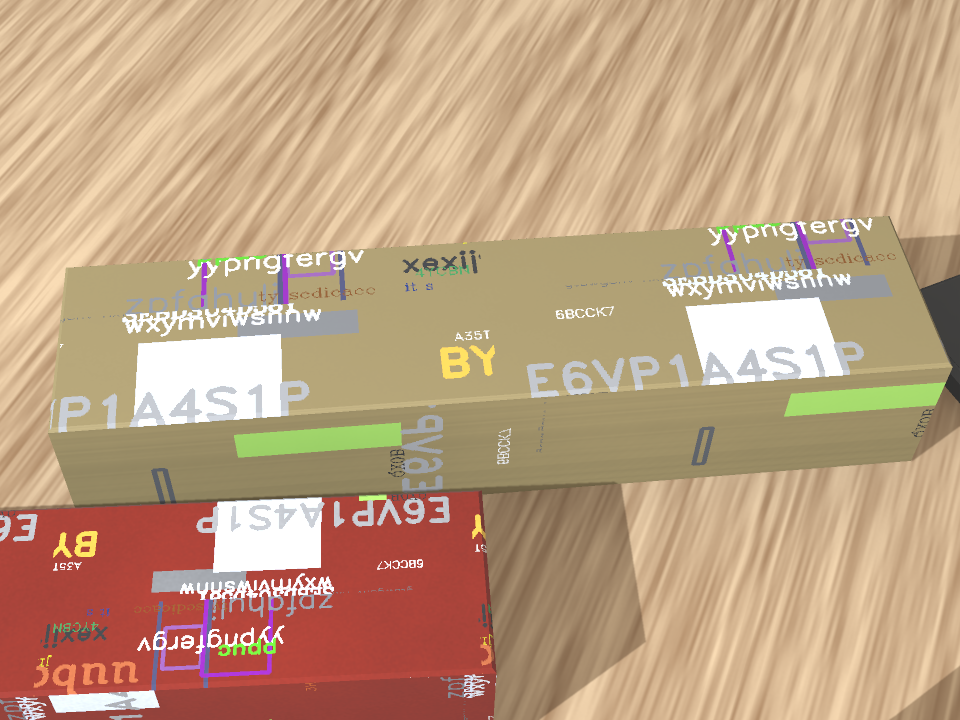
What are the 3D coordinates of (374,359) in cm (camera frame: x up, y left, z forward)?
(0.0, 2.3, 30.7)

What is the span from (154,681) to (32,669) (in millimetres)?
23

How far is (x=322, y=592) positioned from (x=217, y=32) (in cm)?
23.0

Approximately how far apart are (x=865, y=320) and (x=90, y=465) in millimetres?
176

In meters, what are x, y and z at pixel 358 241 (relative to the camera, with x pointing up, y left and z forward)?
(0.032, 0.033, 0.382)

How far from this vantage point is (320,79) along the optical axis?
425 mm

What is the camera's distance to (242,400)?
299 mm

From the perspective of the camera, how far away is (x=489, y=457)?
31.8cm

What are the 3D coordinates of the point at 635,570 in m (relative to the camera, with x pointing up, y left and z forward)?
(-0.048, -0.035, 0.318)

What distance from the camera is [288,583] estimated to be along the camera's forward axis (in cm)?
27.1

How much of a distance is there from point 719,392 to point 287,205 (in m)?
0.144

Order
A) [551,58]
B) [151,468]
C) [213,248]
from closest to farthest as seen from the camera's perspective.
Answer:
[151,468]
[213,248]
[551,58]

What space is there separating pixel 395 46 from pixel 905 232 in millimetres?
165

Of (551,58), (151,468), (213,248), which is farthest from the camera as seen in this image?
(551,58)

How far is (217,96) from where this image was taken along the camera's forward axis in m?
0.419

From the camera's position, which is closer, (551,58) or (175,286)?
(175,286)

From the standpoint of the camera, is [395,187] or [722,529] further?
[395,187]

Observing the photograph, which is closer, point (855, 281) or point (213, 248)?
point (855, 281)

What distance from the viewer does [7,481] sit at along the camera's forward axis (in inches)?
12.97

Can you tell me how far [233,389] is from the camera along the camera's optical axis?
301 mm

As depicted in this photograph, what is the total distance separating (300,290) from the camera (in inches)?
12.58

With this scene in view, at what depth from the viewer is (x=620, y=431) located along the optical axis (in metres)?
0.315

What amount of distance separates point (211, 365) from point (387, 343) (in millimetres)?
39
